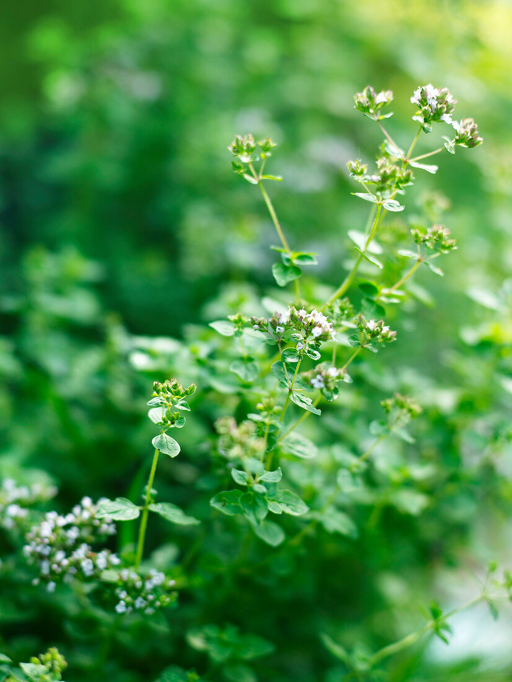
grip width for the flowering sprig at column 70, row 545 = 1.1 inches.
